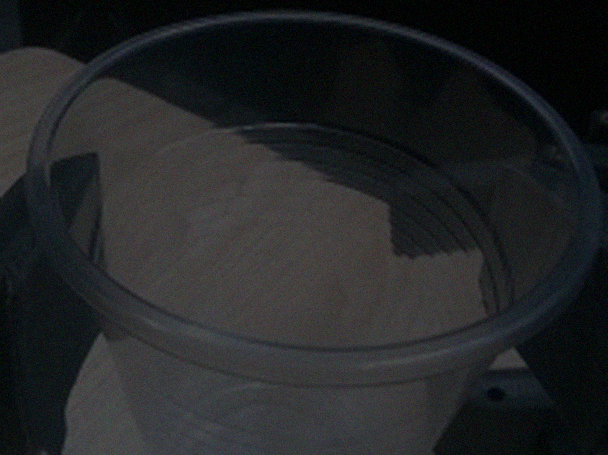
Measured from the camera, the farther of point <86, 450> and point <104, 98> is point <86, 450>.
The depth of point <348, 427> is 72 millimetres.
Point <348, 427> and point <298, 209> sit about 68 millimetres from each other.
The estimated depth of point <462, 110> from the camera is 101 millimetres.
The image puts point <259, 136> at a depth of 126 millimetres.
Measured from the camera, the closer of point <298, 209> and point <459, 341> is point <459, 341>.
